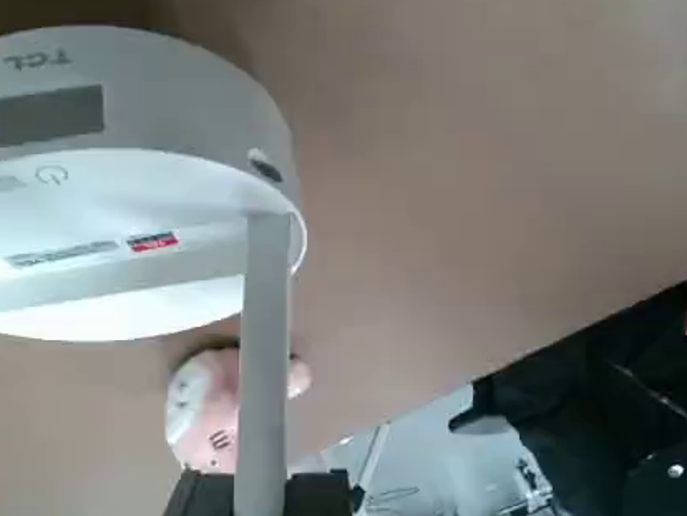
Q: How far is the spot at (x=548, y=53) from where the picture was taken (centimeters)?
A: I'd estimate 26.5 cm.
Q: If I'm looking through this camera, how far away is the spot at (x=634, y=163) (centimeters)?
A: That's 34.6 cm.
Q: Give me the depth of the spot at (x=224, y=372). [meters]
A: Looks like 0.374 m.
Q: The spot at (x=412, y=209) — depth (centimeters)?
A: Depth: 32.9 cm.
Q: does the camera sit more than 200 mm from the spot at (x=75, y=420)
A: Yes.
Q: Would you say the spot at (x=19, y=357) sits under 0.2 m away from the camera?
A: No.
